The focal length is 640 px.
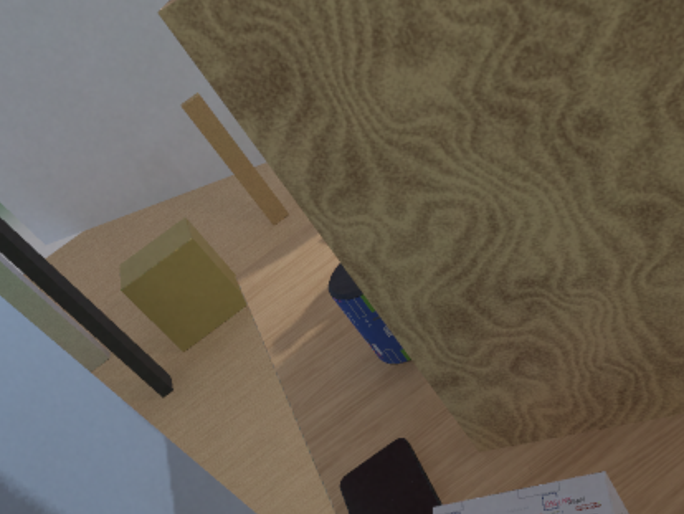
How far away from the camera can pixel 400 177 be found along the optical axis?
0.38 m

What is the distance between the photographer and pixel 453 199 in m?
0.38

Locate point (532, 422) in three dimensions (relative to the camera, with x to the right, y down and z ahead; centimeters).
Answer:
(15.3, 13.2, 50.4)

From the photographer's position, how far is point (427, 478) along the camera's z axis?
0.54m

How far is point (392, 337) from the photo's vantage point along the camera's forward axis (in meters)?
0.65

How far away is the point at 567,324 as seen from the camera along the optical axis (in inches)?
16.93

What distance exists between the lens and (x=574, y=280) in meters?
0.40

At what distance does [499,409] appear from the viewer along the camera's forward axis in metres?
0.50

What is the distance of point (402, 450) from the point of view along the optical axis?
579 millimetres

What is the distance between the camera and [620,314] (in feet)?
1.37
